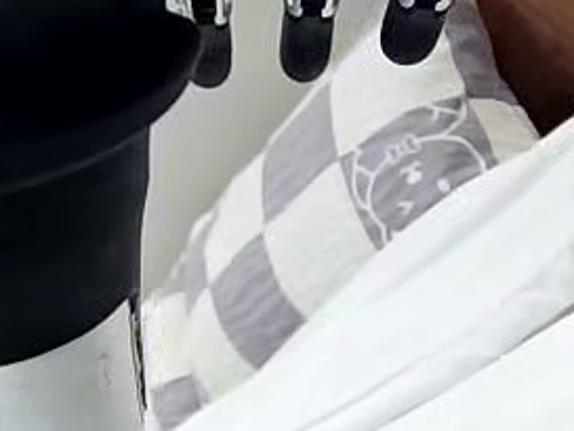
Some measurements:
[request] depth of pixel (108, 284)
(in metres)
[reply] 0.068 m.
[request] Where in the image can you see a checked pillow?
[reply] (341, 190)
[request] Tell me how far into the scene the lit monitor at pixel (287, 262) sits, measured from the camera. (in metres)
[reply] I can't see the lit monitor here.
